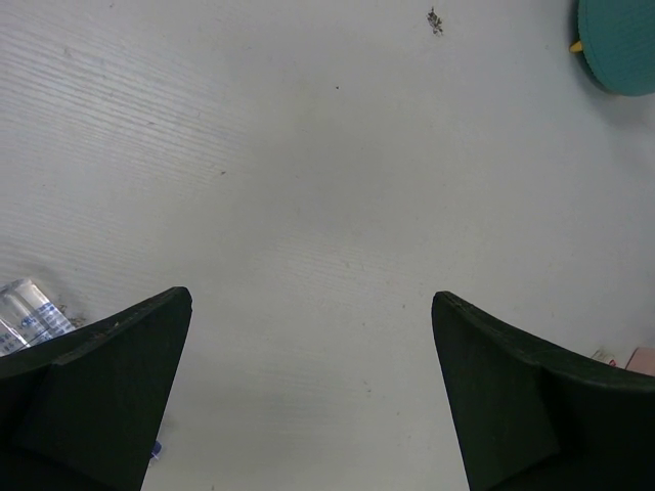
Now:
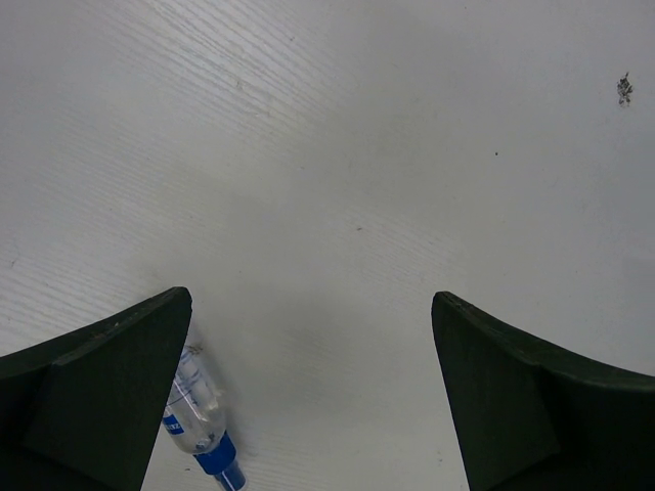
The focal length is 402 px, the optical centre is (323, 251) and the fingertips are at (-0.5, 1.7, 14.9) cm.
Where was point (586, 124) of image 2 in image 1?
[411, 53]
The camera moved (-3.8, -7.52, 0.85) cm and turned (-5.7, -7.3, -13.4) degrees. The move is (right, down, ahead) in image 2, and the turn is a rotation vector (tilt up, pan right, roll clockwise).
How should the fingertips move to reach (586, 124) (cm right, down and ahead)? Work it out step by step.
In image 1: (411, 53)
Lens distortion: small
Without the rotation = (411, 53) rotated by (5.7, 7.3, 13.4) degrees = (527, 26)
Shift in y = 26 - 124 = -98 px
Pixels from centre = 26 - 251 = -225 px
Depth = (focal length * move down - pixels from centre * move ahead) / shift = (402 * (-7.52) - (-225) * 0.85) / (-98) = (-3023.04 - (-191.25)) / (-98) = -2831.79 / (-98) = 28.9 cm
Right of the camera ≈ 19.3 cm
Down from the camera ≈ -9.3 cm
Offset = (right, down, depth) - fingertips = (19.3, -9.3, 28.9) - (-0.5, 1.7, 14.9) = (19.8, -11.0, 14.0) cm
Between the fingers? no
